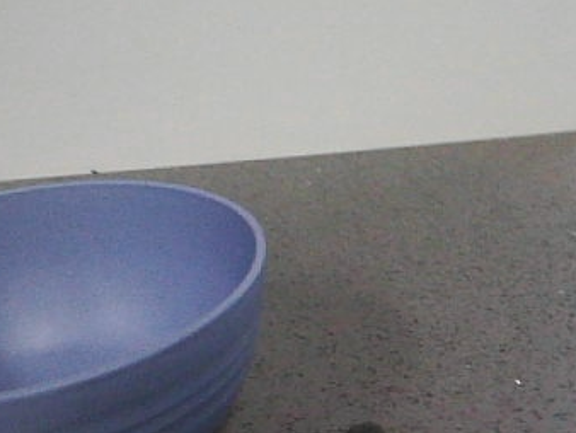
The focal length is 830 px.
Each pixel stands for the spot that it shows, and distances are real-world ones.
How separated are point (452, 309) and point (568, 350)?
57 millimetres

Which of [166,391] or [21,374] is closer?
[166,391]

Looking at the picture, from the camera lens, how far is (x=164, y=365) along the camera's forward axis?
21.1cm

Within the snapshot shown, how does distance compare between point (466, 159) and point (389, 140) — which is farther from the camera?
point (389, 140)

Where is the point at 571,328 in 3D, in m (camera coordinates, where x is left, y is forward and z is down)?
(-0.121, 0.347, 0.047)

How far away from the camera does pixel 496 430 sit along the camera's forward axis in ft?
0.94

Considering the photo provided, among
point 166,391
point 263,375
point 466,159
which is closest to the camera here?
point 166,391

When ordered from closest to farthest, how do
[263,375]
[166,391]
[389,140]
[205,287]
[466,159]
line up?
[166,391], [205,287], [263,375], [466,159], [389,140]

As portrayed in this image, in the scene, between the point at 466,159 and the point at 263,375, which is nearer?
the point at 263,375

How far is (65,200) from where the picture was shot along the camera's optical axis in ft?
1.08

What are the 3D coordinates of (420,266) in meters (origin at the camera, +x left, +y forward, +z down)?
(-0.066, 0.411, 0.025)

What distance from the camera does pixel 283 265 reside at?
424 millimetres

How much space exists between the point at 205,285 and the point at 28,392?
11.8 centimetres

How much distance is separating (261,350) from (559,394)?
0.12 m

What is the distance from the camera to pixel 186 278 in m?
0.32

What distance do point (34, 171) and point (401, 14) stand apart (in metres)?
0.27

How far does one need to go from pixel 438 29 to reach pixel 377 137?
0.274 feet

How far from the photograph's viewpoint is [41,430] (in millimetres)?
202

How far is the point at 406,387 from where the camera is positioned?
0.32m

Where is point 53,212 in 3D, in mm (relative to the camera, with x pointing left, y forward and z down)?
(90, 329, -1)

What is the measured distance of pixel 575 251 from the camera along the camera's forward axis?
0.41 meters

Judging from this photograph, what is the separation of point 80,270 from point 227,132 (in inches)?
10.70

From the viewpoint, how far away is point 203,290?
0.31m
